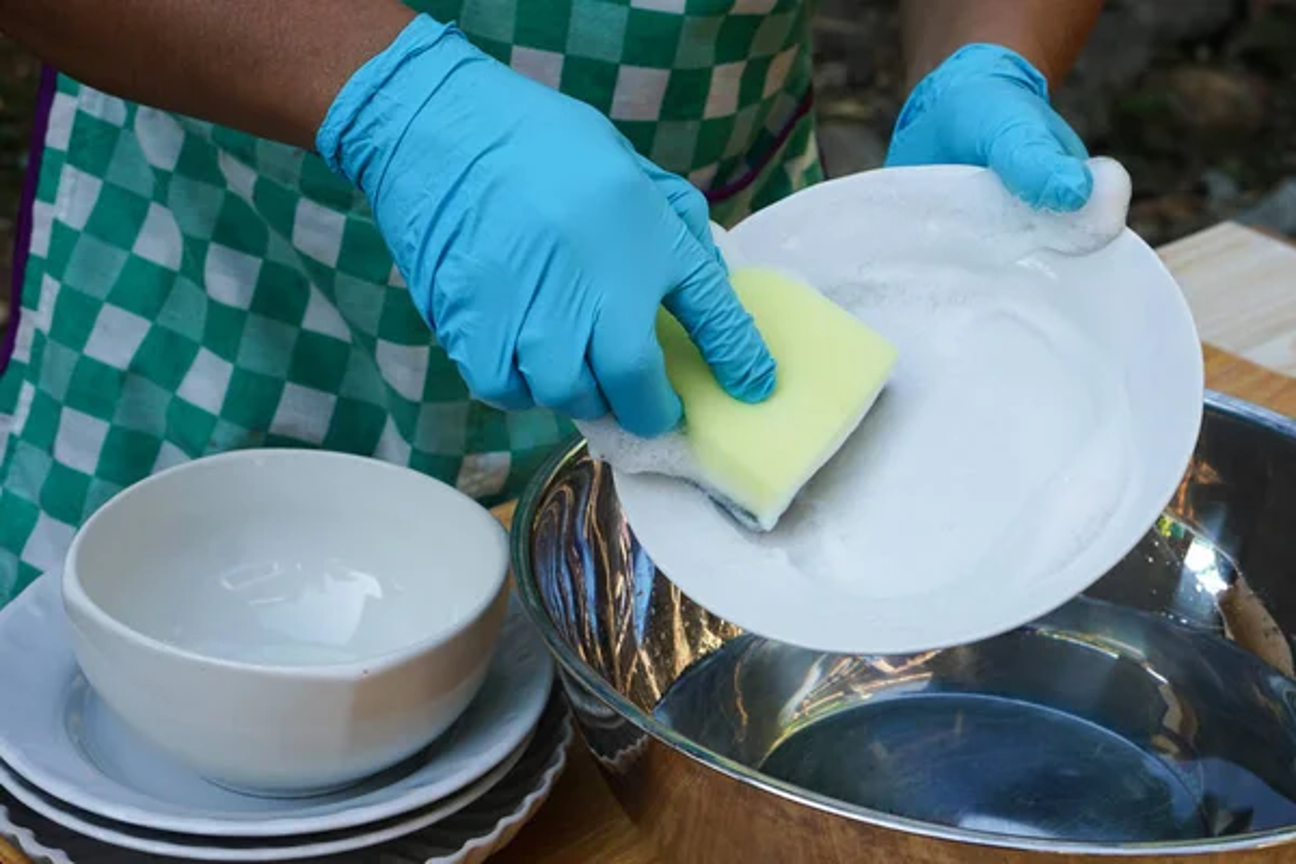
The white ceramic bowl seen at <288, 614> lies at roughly 36in from the camera.
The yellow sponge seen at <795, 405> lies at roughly 33in from the camera.
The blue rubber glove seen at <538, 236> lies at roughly 32in from the camera.
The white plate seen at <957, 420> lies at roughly 35in from the camera.
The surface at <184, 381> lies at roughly 44in from the camera.
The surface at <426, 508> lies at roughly 36in from the camera.
